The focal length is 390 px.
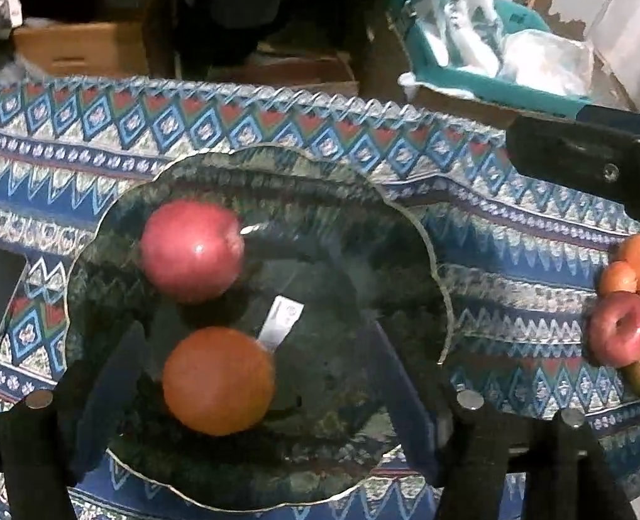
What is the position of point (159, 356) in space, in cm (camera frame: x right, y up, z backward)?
(-11.0, -7.1, -25.0)

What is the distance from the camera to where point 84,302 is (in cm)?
24.9

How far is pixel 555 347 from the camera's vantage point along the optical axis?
308 mm

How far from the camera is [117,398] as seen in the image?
84 millimetres

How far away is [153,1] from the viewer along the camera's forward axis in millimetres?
442

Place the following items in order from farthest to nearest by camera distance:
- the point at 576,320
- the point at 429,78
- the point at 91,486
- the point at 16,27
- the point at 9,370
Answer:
the point at 16,27 → the point at 429,78 → the point at 576,320 → the point at 9,370 → the point at 91,486

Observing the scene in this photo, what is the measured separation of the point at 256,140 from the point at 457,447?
303 mm

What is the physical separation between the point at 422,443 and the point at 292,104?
1.063ft

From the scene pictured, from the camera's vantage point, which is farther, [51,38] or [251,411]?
[51,38]

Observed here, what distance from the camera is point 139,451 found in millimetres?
211

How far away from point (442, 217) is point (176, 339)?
22.5cm

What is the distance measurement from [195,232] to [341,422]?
0.528 feet

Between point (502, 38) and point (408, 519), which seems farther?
point (502, 38)

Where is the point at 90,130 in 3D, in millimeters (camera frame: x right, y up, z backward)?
(-207, 117, -292)

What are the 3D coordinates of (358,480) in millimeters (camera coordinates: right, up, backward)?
(25, -121, -188)

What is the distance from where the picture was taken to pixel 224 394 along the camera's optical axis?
19.8 cm

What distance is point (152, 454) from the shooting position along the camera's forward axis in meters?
0.213

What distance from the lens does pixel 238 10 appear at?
17.20 inches

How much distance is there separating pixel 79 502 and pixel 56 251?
0.200m

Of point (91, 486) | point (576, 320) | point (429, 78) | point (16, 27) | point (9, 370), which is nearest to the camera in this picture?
point (91, 486)

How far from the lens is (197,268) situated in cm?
22.1

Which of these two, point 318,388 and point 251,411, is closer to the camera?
point 251,411

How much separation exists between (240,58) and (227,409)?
747 millimetres
